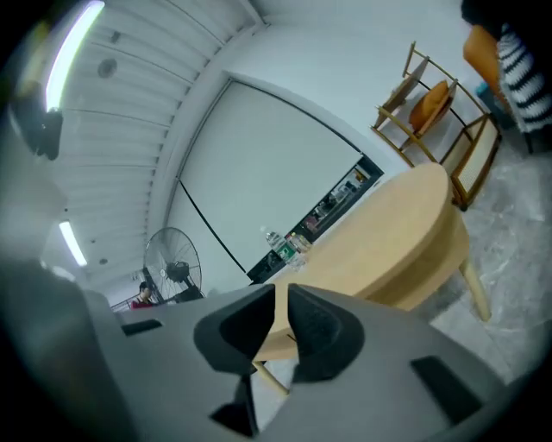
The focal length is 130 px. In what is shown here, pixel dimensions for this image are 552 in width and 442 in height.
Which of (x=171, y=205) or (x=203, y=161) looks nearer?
(x=203, y=161)

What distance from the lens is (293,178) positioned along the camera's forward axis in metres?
1.143

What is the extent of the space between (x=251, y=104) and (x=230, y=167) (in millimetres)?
773

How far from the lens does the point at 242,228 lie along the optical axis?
1447 millimetres

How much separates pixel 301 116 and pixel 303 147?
0.321m

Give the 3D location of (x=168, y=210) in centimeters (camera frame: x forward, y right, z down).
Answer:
(214.1, -222.6, -23.0)

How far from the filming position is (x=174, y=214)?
2054 mm

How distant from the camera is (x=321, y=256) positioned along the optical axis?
42.8 centimetres

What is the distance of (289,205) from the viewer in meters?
1.203

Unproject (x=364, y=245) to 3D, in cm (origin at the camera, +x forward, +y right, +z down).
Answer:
(23.9, 17.3, 4.9)

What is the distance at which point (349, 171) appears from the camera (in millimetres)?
963

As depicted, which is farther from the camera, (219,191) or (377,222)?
(219,191)

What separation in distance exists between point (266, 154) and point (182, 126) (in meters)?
1.404

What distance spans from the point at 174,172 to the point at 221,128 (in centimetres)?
114.1

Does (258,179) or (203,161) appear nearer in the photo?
(258,179)

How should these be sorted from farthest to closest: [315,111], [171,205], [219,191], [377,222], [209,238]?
[171,205], [209,238], [219,191], [315,111], [377,222]

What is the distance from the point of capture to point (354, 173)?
112.6 cm

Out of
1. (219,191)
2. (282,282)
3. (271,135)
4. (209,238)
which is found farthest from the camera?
(209,238)

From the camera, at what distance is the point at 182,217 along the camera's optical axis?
1944 millimetres

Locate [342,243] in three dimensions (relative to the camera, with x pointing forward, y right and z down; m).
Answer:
(0.365, 0.187, 0.064)

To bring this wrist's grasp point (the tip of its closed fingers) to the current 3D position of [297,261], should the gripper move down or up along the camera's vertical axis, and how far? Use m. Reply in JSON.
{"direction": "down", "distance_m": 0.096}

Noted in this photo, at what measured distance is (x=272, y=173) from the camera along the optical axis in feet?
3.975

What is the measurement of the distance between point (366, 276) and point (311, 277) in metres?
0.197

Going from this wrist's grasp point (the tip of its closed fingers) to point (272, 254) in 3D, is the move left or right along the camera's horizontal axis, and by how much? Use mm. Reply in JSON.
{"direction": "left", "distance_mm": 91}

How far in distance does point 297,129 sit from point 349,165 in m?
0.578

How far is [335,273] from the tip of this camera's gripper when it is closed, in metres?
0.198

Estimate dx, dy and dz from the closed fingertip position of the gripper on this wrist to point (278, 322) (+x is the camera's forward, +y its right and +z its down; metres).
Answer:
(0.143, 0.003, 0.172)
